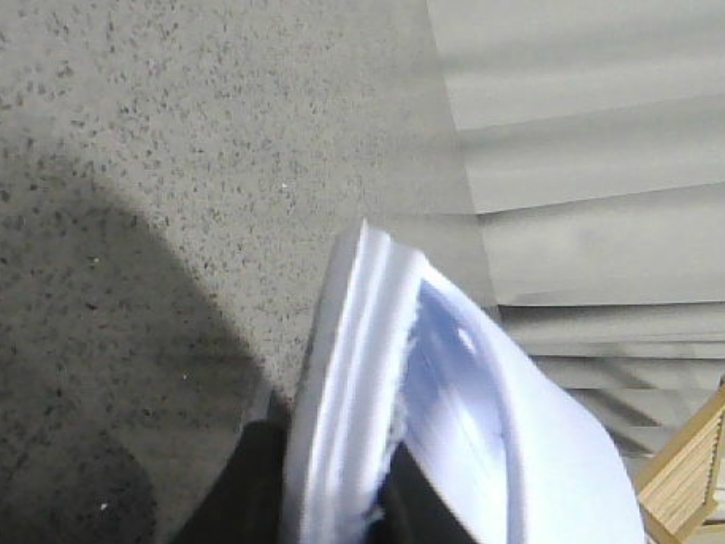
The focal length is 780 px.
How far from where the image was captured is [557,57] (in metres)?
0.66

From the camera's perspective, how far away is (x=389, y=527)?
0.09 meters

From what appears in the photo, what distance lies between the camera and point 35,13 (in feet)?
0.59

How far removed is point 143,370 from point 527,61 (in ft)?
1.74

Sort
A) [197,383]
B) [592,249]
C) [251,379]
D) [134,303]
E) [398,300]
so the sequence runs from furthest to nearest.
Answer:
1. [592,249]
2. [251,379]
3. [197,383]
4. [134,303]
5. [398,300]

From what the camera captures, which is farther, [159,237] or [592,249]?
[592,249]

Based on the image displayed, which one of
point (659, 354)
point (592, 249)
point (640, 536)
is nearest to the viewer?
point (640, 536)

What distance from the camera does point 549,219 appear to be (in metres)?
0.86

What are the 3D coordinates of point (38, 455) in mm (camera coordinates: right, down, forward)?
(-74, 42, 177)

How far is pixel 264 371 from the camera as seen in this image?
297mm

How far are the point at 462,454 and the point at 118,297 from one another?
0.339 feet

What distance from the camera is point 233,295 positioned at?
275 mm

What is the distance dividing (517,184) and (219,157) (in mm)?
561

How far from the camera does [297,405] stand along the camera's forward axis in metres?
0.10

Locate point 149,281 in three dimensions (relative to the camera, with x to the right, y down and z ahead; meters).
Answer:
(-0.061, 0.003, 0.223)

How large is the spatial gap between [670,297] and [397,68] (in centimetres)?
54.0

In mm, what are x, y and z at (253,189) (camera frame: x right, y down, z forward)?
(-41, -31, 292)

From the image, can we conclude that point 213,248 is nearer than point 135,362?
No

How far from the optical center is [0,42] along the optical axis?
0.17 meters

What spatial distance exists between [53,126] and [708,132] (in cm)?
65.9

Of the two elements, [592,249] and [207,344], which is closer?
[207,344]

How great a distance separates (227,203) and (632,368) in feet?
3.07

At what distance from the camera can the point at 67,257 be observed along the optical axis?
18.8 centimetres
